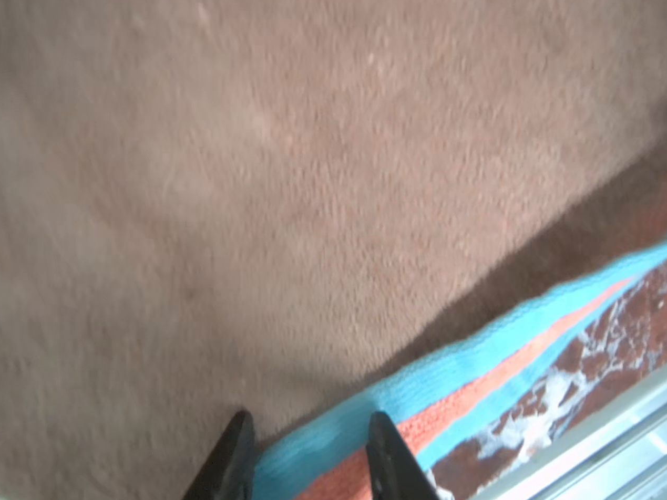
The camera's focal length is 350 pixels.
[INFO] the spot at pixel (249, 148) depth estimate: 8.1 cm
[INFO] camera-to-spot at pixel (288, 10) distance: 7.6 cm
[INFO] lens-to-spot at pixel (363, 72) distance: 8.3 cm
